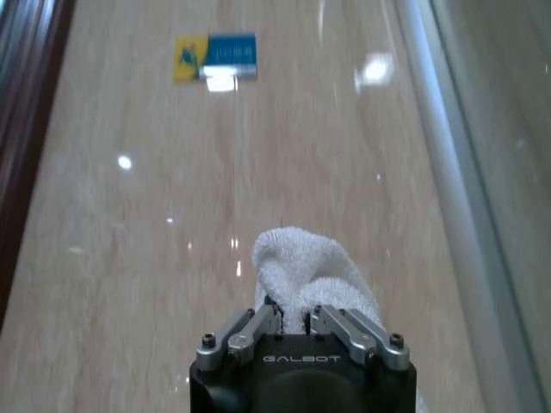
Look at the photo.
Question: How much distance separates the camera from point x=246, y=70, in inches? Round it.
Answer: It's roughly 18 inches from the lens.

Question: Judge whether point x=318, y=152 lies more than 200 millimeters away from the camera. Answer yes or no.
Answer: yes

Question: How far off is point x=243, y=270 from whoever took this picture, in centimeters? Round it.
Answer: 34 centimeters, roughly.

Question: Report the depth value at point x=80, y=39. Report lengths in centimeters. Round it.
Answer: Depth: 46 centimeters.

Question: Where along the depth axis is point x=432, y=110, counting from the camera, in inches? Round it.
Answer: 17 inches from the camera.

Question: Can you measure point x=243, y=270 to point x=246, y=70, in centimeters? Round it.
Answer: Around 25 centimeters.

